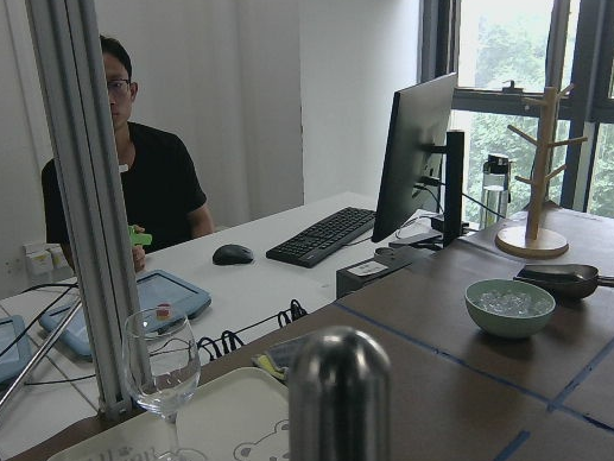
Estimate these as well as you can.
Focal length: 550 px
Based on this photo, what's the distance between the point at (x=554, y=70) and the point at (x=179, y=259) (meters)? Tell me briefly.
=> 1.05 metres or so.
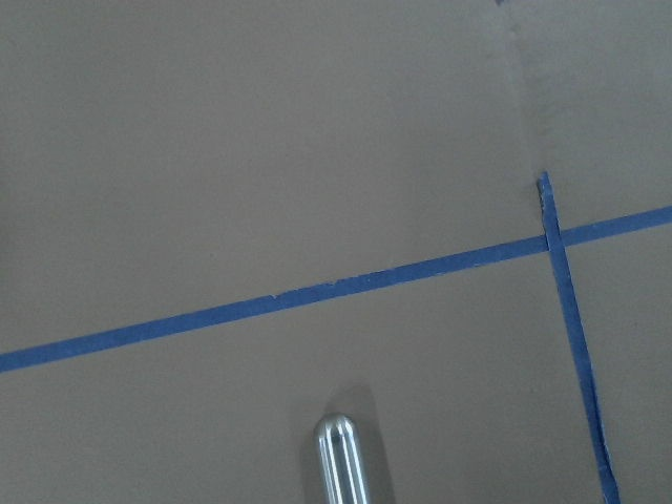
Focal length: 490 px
Based on this photo, what's the distance between the point at (x=172, y=481) and the point at (x=457, y=91) (meters)? Tell me briefly.
=> 0.27 metres or so.
